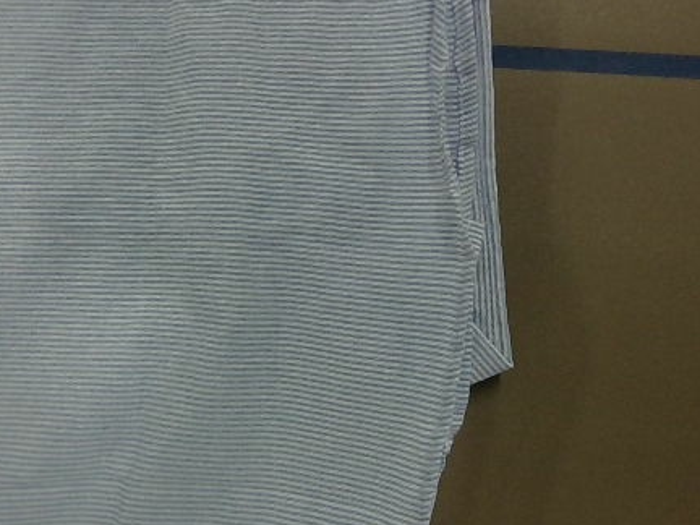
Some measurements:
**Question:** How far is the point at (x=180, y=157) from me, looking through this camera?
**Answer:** Approximately 0.318 metres

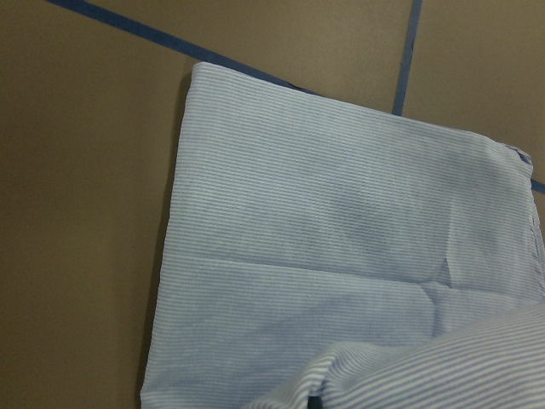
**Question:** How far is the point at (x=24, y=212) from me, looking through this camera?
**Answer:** Approximately 0.256 metres

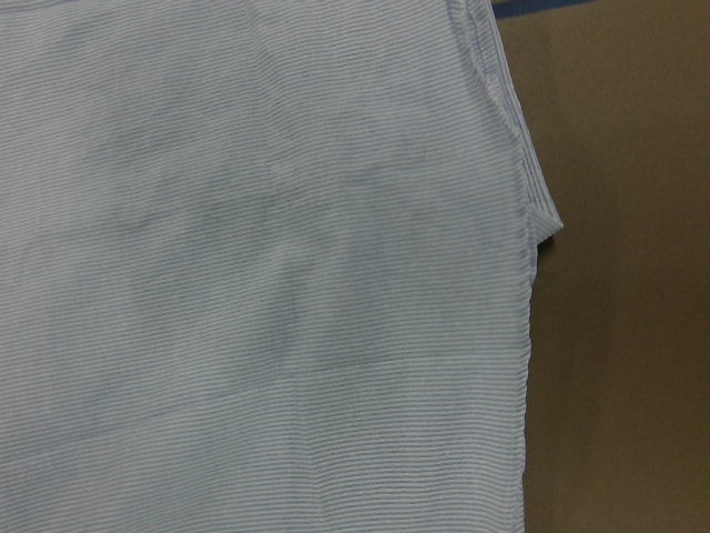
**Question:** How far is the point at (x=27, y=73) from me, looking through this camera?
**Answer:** Approximately 0.321 metres

